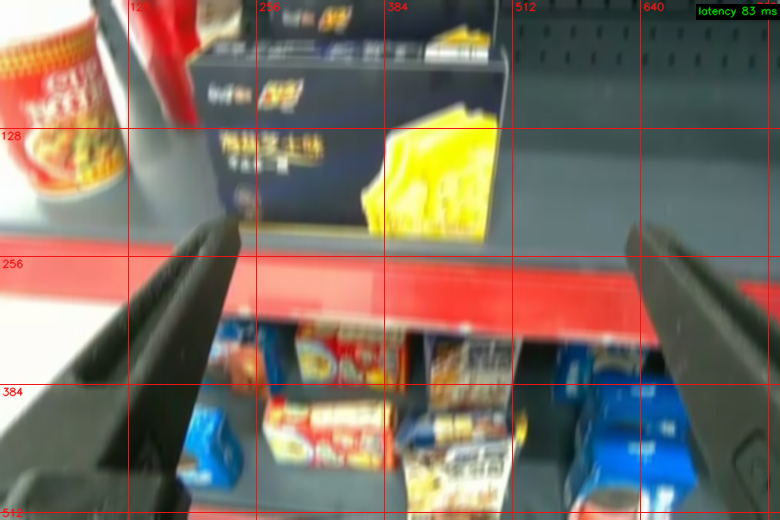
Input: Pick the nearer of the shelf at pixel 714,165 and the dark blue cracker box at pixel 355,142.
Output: dark blue cracker box
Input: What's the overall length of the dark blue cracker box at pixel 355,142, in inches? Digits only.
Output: 6.8
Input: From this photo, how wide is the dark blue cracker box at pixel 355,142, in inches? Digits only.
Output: 4.5
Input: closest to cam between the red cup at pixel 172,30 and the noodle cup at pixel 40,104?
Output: noodle cup
